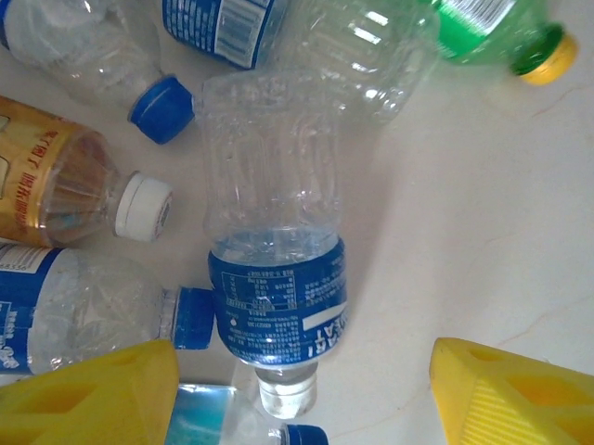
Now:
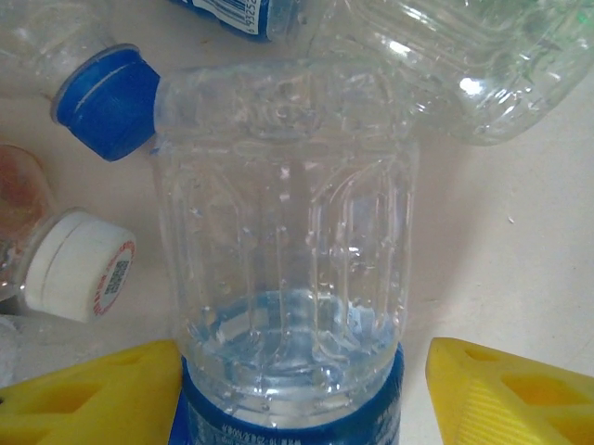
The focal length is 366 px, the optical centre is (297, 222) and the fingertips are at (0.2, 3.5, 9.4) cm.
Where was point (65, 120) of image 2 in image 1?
[136, 119]
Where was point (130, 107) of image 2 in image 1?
[174, 110]
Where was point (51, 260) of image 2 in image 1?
[131, 199]
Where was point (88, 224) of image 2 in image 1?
[149, 179]
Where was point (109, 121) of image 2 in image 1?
[162, 119]
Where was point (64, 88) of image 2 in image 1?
[138, 99]
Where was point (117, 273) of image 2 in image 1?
[165, 213]
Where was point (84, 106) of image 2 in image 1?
[149, 109]
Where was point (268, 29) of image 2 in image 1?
[257, 64]
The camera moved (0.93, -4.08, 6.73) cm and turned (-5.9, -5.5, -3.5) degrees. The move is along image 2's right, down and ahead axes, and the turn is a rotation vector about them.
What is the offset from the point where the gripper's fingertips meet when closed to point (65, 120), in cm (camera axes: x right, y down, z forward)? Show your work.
In image 1: (136, 119)
Lens distortion: small
With the camera's turn undone = (136, 119) rotated by (5.9, 5.5, 3.5) degrees = (179, 73)
Parallax in x = 179 - 65 = 114 px
Pixels from centre = 179 - 297 = -118 px
Depth = (focal length * move right - pixels from centre * move ahead) / parallax = (366 * 0.93 - (-118) * 6.73) / 114 = (340.38 - (-794.14)) / 114 = 1134.52 / 114 = 10.0 cm
Right of the camera = (x - centre x) * depth / focal length = (65 - 297) * 10.0 / 366 = -6.3 cm
Down from the camera = (y - centre y) * depth / focal length = (120 - 222) * 10.0 / 366 = -2.8 cm
Offset = (right, down, depth) - fingertips = (-6.3, -2.8, 10.0) - (0.2, 3.5, 9.4) = (-6.5, -6.3, 0.6) cm
If I closed now, would that point be between the fingertips? no
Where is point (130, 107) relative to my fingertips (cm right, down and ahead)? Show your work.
In image 1: (174, 110)
Lens distortion: small
With the camera's turn undone = (174, 110) rotated by (5.9, 5.5, 3.5) degrees = (216, 64)
Parallax in x = 216 - 130 = 86 px
Pixels from centre = 216 - 297 = -81 px
Depth = (focal length * move right - pixels from centre * move ahead) / parallax = (366 * 0.93 - (-81) * 6.73) / 86 = (340.38 - (-545.13)) / 86 = 885.51 / 86 = 10.3 cm
Right of the camera = (x - centre x) * depth / focal length = (130 - 297) * 10.3 / 366 = -4.7 cm
Down from the camera = (y - centre y) * depth / focal length = (107 - 222) * 10.3 / 366 = -3.2 cm
Offset = (right, down, depth) - fingertips = (-4.7, -3.2, 10.3) - (0.2, 3.5, 9.4) = (-4.9, -6.7, 0.9) cm
If I closed now, would that point be between the fingertips? no
